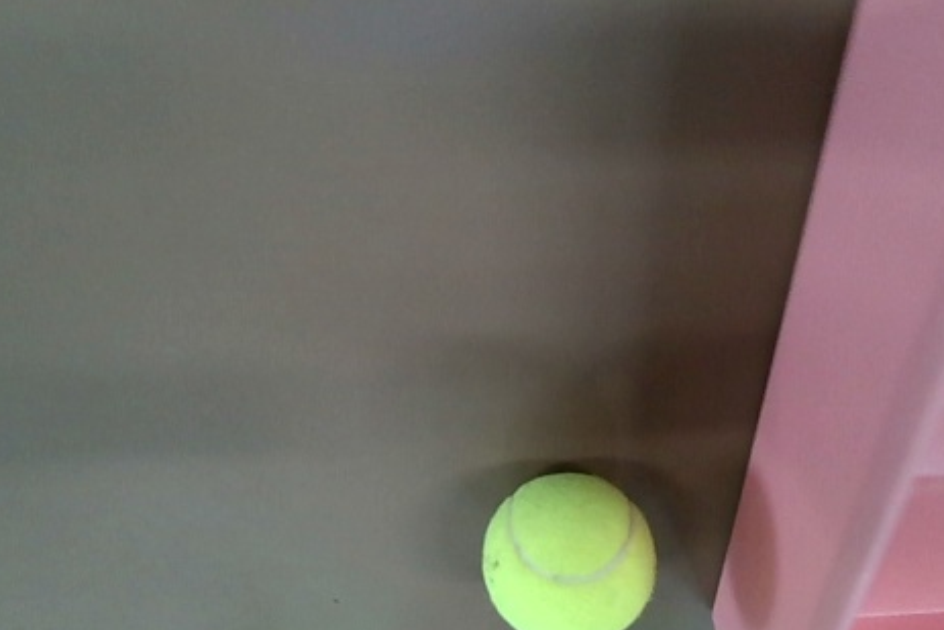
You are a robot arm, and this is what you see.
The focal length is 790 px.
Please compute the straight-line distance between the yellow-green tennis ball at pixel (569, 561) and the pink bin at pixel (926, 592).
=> 0.203 metres
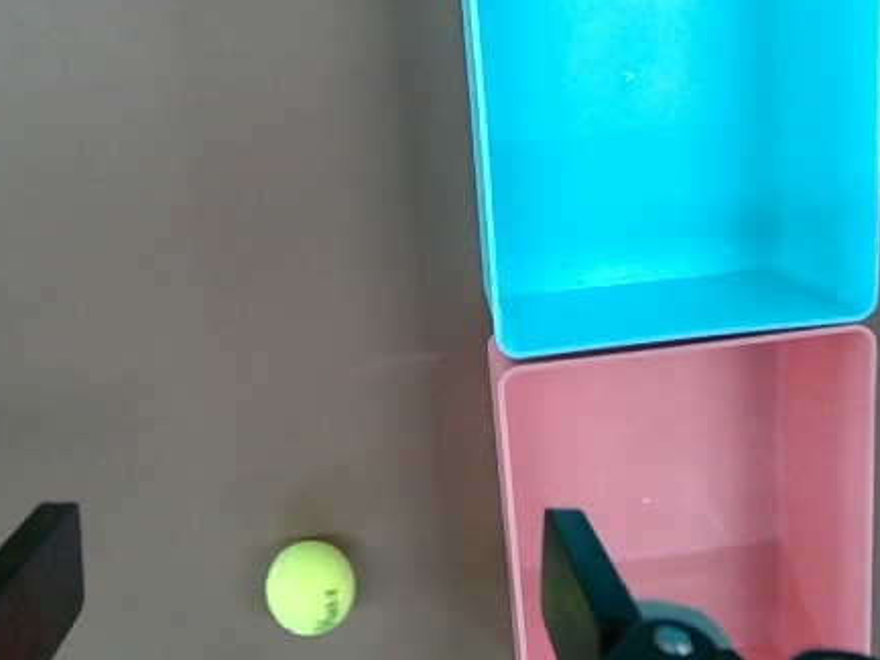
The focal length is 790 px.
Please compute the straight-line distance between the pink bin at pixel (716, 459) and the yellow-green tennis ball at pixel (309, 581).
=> 0.324 metres
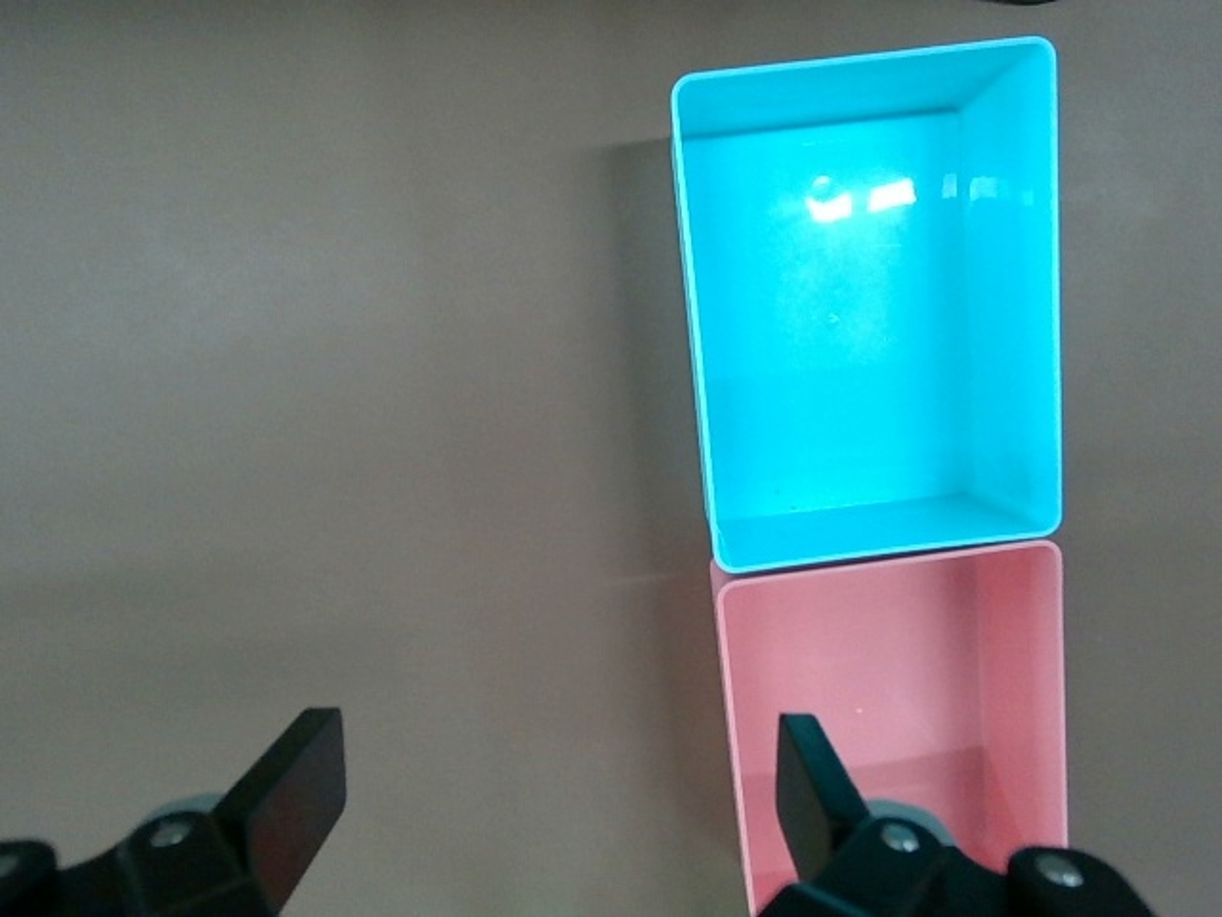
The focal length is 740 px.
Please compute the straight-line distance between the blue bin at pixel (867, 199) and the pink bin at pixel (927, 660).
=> 0.375 metres
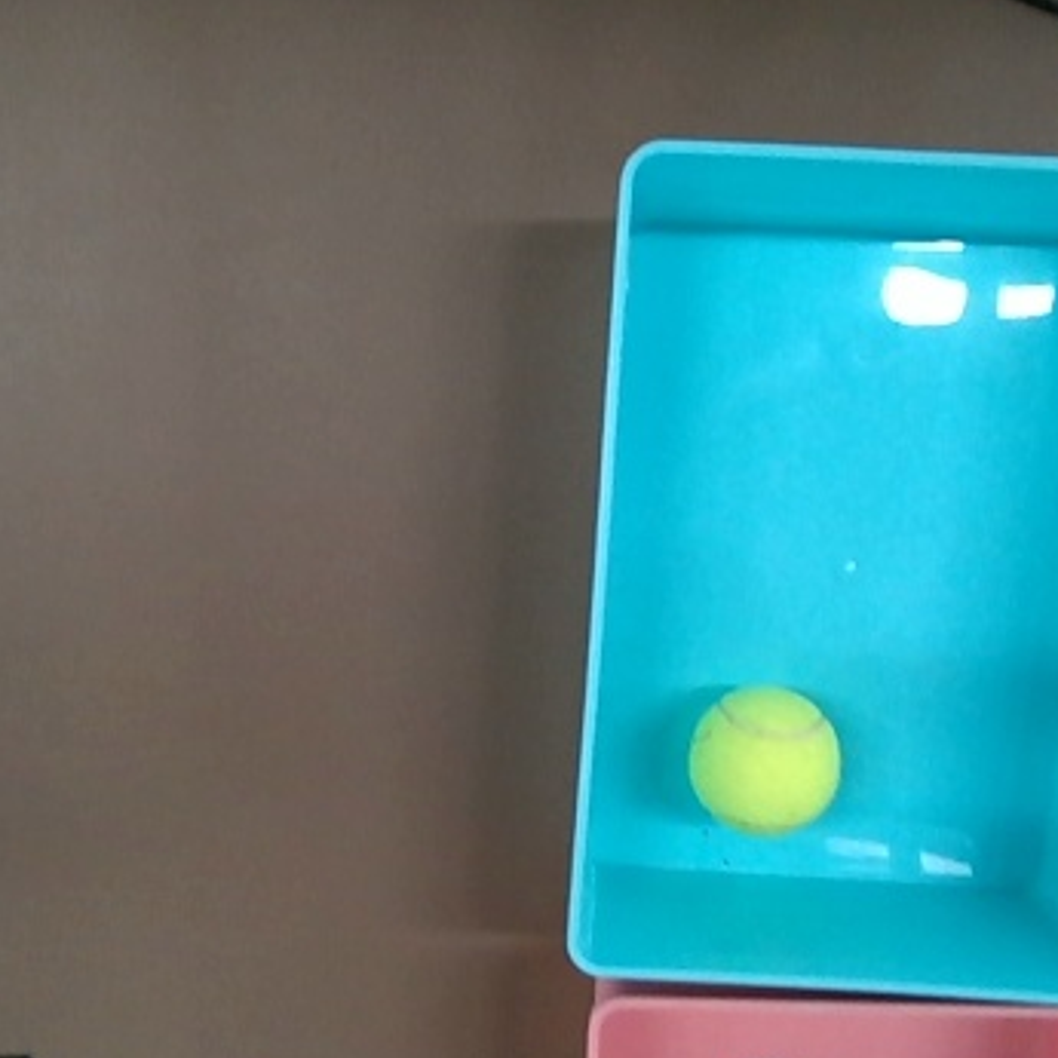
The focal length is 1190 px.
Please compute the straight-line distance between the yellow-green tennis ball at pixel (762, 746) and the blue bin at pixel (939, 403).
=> 0.173 metres
